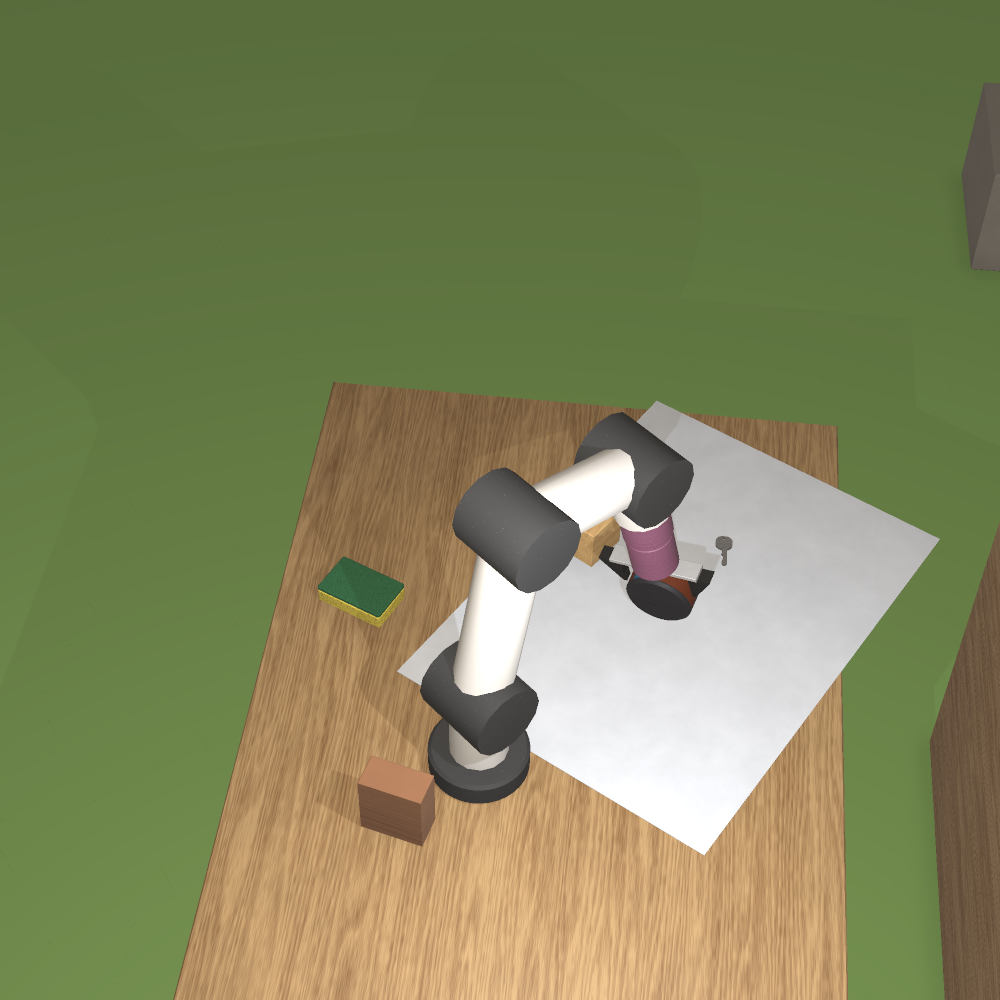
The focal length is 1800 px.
The distance between the lens and the key at column 724, row 547 is 2.37 m.
The distance of the can at column 661, row 597 from the key at column 724, row 547 is about 0.21 m.
The distance separating the box at column 396, row 800 and the surface at column 662, row 582 is roughly 0.42 m.
